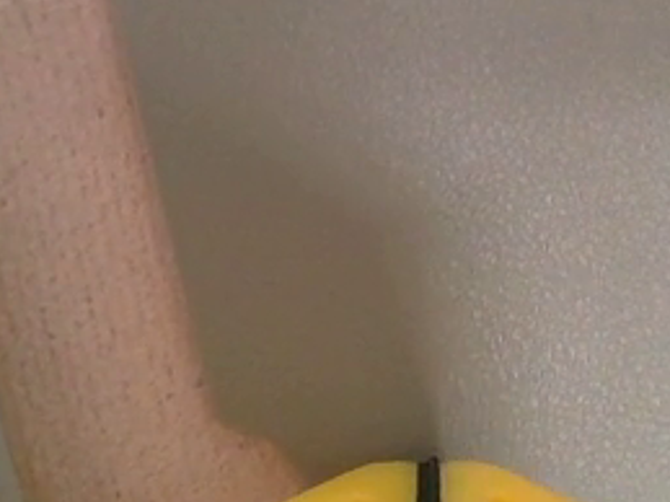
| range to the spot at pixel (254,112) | 3.3 inches. |
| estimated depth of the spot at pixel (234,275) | 3.4 inches. |
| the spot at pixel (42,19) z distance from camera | 3.1 inches. |
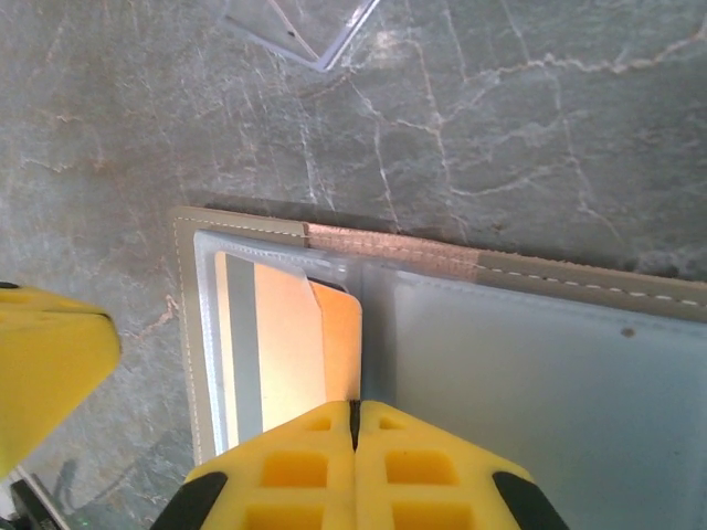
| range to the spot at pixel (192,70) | 4.9 inches. |
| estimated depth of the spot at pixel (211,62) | 4.7 inches. |
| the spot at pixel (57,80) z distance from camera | 7.1 inches. |
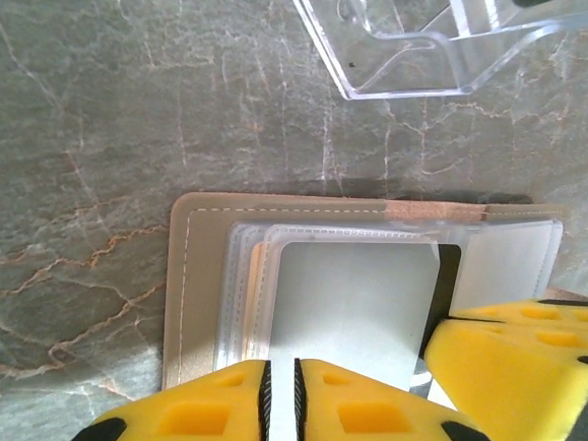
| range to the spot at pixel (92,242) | 3.2 inches. |
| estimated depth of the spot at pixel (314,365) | 3.3 inches. |
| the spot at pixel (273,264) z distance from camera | 4.0 inches. |
